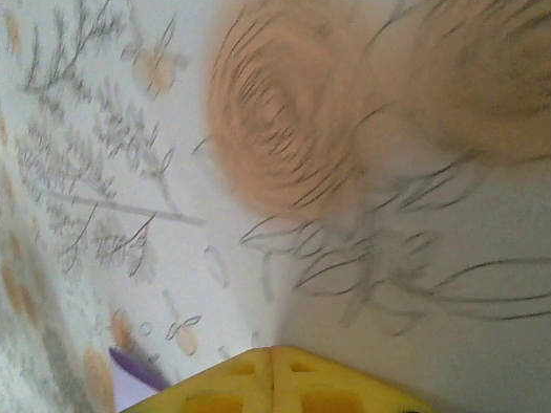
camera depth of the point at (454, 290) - 6.1 cm
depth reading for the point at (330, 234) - 7.6 cm
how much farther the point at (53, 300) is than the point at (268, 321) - 12.2 cm
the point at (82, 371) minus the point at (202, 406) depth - 13.5 cm
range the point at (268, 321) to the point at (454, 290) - 4.5 cm
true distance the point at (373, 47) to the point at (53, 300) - 21.6 cm
